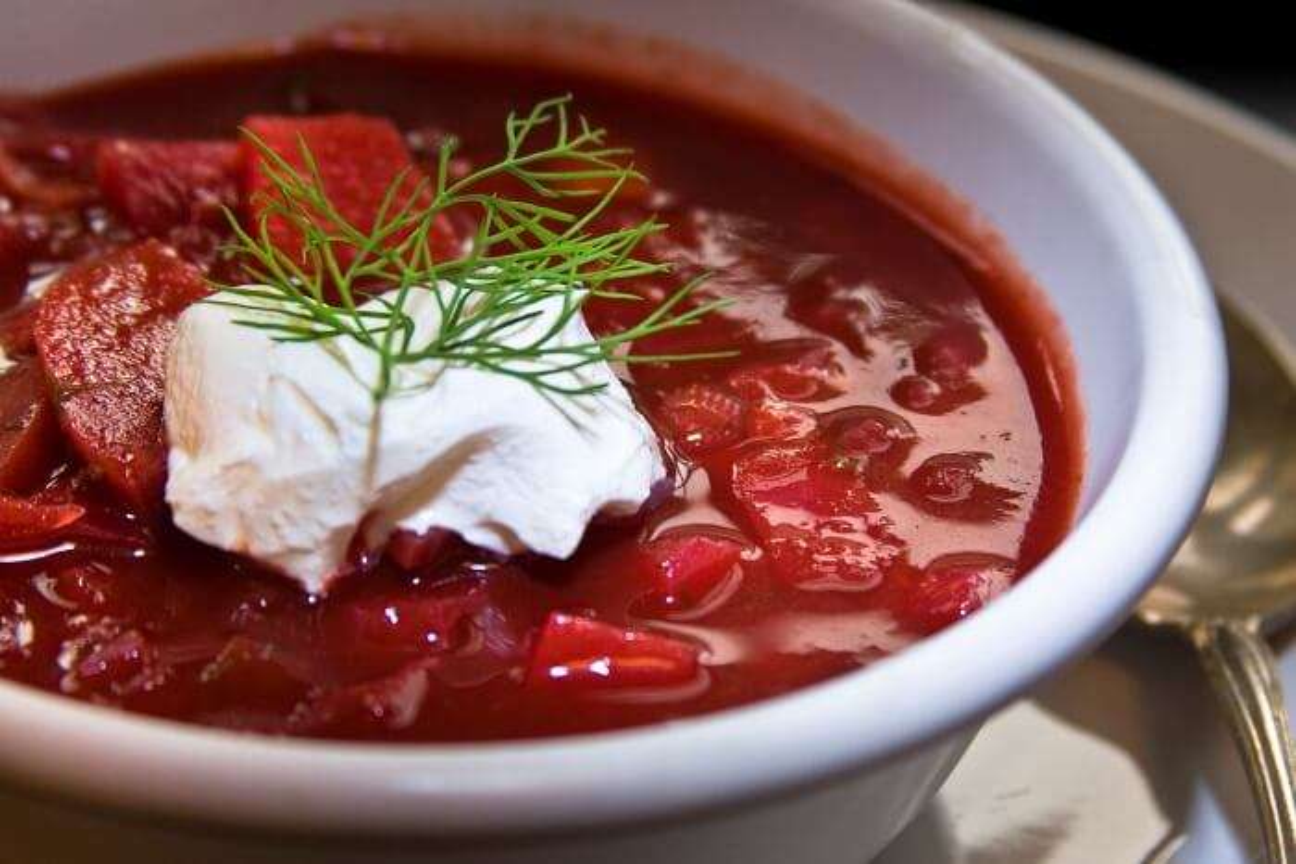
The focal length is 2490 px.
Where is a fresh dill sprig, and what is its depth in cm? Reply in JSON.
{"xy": [476, 282], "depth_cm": 24.8}
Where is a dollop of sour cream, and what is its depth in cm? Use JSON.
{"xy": [391, 454], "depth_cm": 22.9}
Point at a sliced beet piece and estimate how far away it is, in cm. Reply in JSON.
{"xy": [117, 359], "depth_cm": 25.1}
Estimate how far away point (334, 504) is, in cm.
22.9
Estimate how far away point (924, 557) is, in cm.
24.6
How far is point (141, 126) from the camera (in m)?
0.32
